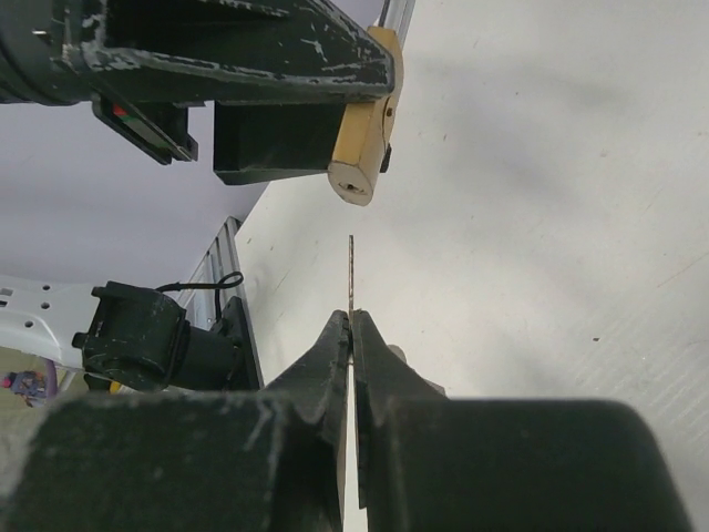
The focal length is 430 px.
The distance from the camera to the spot at (248, 258) is 56 cm.
From the lens, the spot at (96, 353) is about 35 cm away.
From the lens, the spot at (324, 123) is about 19 cm away.
Of the spot at (130, 244) and the spot at (654, 28), the lower depth value goes to the spot at (654, 28).
